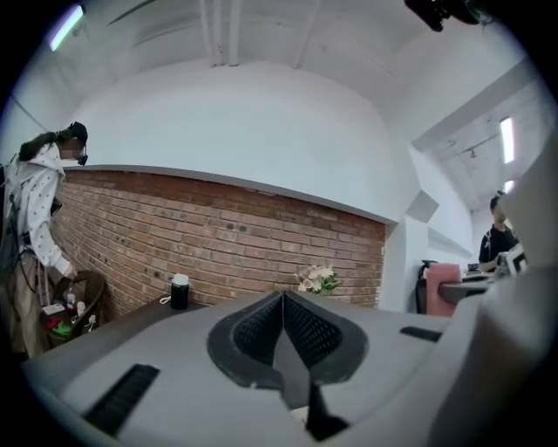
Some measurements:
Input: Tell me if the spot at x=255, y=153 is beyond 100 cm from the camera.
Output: No
